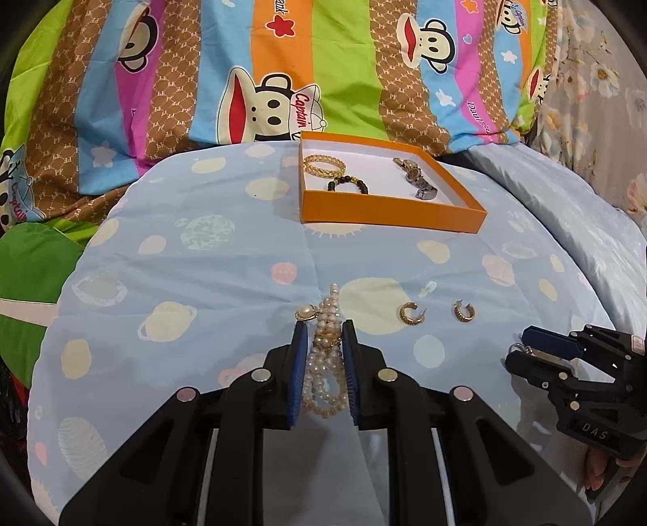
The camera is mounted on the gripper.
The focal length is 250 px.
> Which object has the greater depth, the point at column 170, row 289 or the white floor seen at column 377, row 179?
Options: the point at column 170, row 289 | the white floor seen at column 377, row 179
the white floor seen at column 377, row 179
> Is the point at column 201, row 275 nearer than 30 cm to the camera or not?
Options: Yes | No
Yes
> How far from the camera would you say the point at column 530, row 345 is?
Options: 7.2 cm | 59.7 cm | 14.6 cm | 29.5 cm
14.6 cm
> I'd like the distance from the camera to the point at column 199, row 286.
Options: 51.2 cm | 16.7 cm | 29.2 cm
16.7 cm
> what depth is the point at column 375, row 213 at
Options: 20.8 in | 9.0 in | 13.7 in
9.0 in
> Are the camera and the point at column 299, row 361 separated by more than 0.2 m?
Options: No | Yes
No
